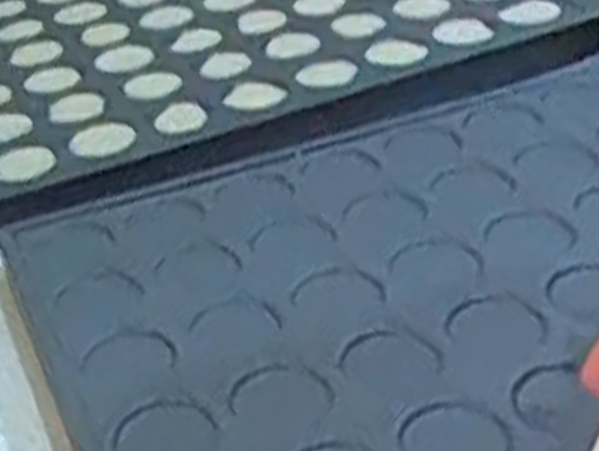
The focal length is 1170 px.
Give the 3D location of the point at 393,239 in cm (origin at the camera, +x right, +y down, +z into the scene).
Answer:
(3.8, 0.6, 47.8)

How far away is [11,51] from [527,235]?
334mm

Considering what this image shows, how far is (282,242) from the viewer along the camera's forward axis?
1.579 feet

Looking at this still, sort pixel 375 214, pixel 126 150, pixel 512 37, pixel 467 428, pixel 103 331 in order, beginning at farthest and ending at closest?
pixel 512 37 > pixel 126 150 > pixel 375 214 > pixel 103 331 > pixel 467 428

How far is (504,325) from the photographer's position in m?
0.428

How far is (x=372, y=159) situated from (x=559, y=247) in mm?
105

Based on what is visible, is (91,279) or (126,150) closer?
(91,279)

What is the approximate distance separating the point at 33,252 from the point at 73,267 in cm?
2.4

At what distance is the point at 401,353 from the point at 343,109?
0.193 m

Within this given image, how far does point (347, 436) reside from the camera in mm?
384

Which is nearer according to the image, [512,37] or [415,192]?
[415,192]

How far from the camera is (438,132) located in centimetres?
54.5

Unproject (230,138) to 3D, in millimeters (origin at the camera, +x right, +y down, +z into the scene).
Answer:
(-33, -42, 560)

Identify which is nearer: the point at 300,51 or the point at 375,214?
the point at 375,214

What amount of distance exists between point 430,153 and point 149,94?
0.519ft

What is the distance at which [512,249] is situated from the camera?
0.466 metres

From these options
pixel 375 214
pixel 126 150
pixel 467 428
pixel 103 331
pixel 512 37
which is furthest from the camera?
pixel 512 37

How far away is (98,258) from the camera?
0.487 metres

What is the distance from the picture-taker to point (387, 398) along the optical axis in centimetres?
39.9

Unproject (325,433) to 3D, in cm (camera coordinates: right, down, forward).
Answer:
(0.8, 6.8, 38.6)

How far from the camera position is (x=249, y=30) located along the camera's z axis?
0.660 meters

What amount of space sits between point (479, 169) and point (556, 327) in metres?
0.112

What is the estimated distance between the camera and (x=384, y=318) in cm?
43.6
